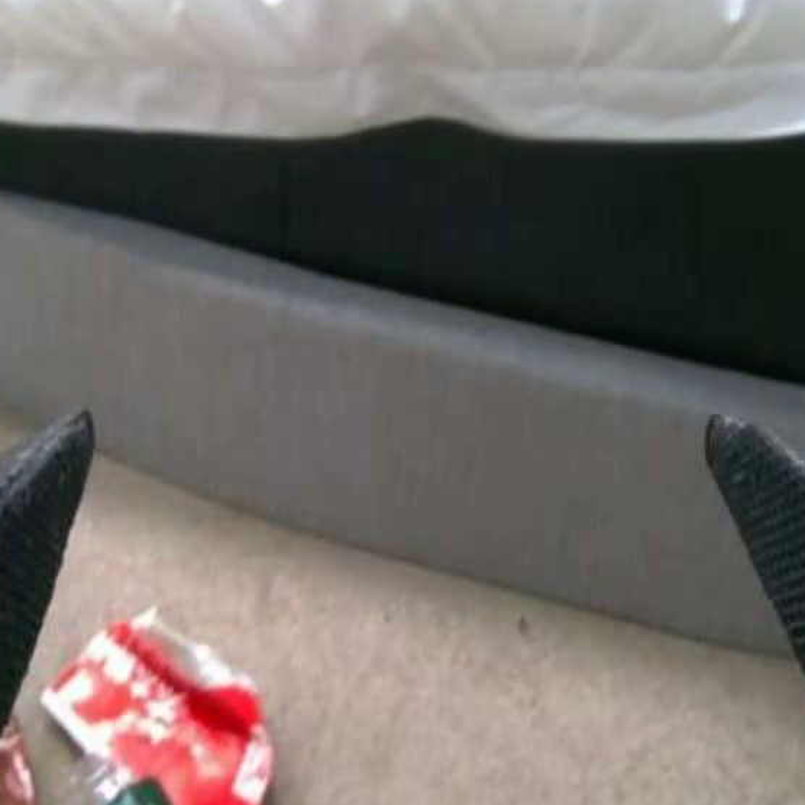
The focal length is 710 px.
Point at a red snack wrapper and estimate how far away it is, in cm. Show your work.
Location: (149, 701)
Opposite edges: (87, 646), (262, 797)
Span in pixels = √((262 − 87)² + (797 − 646)²) = 231 px
Physical span ≈ 15.3 cm
Distance from the camera = focal length × physical span ÷ span in pixels = 710 × 15.3 ÷ 231 = 47.0 cm
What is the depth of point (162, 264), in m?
0.537
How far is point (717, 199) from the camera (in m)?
0.458
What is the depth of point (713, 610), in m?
0.565
